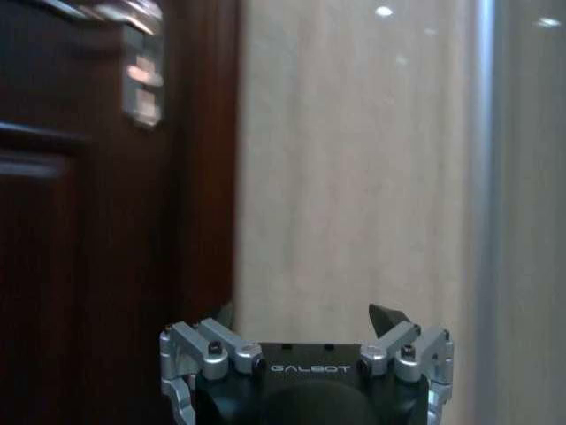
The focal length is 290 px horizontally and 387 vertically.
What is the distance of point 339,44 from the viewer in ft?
1.533

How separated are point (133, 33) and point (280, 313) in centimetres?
37.5

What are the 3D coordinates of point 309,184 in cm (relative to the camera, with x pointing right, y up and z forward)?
(3.4, 3.3, 44.2)

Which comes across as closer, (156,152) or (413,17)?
(156,152)

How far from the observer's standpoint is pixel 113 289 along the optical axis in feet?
1.365

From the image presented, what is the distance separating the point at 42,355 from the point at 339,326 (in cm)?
41.9

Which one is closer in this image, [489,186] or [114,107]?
[114,107]

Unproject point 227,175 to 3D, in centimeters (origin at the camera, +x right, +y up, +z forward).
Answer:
(-7.7, 3.6, 37.6)

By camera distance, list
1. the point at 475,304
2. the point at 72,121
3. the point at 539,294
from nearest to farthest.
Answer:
the point at 72,121
the point at 475,304
the point at 539,294

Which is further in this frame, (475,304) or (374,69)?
(475,304)

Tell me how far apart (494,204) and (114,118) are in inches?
27.71

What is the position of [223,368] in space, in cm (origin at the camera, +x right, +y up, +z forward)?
(-2.9, -5.3, 13.0)

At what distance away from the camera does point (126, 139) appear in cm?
42.3

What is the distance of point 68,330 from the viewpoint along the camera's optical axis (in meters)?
0.395

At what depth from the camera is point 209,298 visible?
0.365 meters

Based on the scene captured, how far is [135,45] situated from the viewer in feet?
1.386

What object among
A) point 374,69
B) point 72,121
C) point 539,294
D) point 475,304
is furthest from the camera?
point 539,294

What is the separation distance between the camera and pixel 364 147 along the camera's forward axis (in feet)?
1.599

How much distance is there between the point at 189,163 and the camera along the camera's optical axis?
38.3cm

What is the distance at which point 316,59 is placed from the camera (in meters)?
0.449

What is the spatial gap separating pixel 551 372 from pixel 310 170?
0.793 metres

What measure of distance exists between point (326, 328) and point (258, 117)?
26.2cm

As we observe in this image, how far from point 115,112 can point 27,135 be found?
104 millimetres
